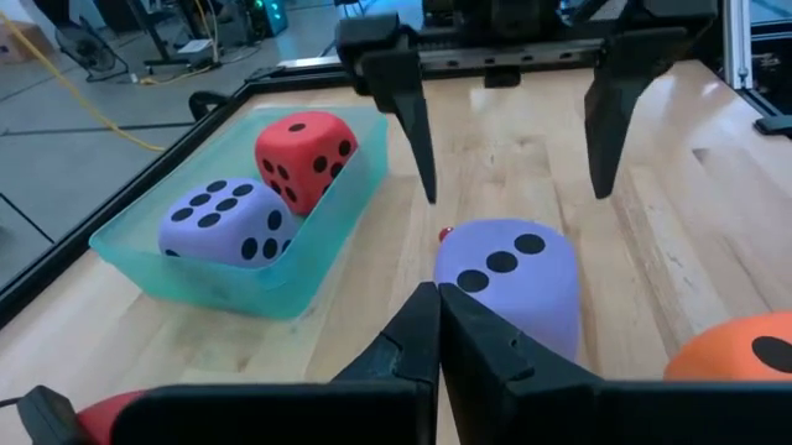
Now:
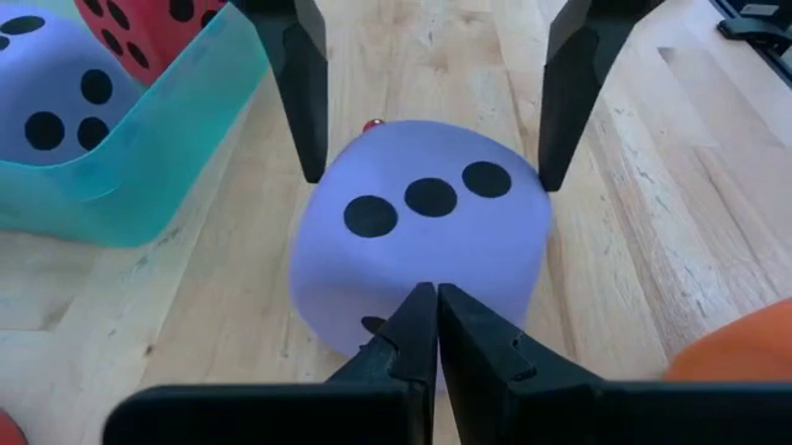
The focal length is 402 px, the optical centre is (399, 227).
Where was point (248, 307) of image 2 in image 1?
hidden
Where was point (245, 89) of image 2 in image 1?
[357, 210]
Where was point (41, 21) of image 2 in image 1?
[251, 187]
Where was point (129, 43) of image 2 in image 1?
[286, 187]
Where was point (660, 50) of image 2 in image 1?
[694, 151]
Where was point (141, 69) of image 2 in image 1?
[292, 203]
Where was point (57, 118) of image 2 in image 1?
[255, 240]
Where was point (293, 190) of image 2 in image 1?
[391, 280]
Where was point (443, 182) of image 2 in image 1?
[479, 272]
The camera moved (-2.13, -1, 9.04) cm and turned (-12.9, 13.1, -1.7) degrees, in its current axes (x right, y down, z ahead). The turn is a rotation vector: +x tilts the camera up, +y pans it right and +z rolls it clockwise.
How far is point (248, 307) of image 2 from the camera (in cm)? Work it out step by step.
In image 1: hidden, so can't triangulate
Depth ≈ 19.5 cm
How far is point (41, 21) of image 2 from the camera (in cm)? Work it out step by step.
In image 1: (251, 187)
Lens distortion: small
Corrected for the turn = (251, 187) rotated by (12.9, -13.1, 1.7) degrees = (125, 73)
Parallax in x = 125 − 41 = 84 px
Pixels from centre = 125 − 399 = -274 px
Depth = (focal length × move right − pixels from centre × move ahead) ÷ parallax = (402 × (-2.13) − (-274) × 9.04) ÷ 84 = (-856.26 − (-2476.96)) ÷ 84 = 1620.7 ÷ 84 = 19.3 cm
